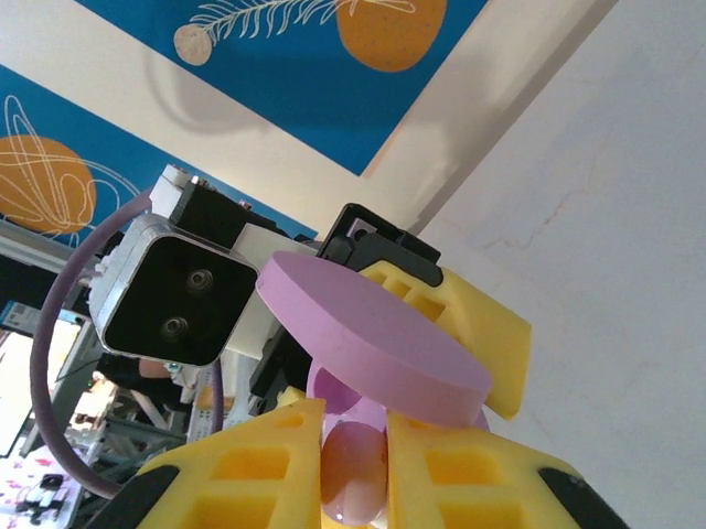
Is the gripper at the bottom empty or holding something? Holding something
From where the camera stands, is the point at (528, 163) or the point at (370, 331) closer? the point at (370, 331)
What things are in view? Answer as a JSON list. ["yellow gripper fingers", "smooth pinkish-purple object", "camera module", "purple cable", "blue and orange artwork", "bright screen"]
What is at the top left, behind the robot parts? Blue artwork with orange shapes and white line drawings
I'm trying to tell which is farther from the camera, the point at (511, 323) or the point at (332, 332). The point at (511, 323).
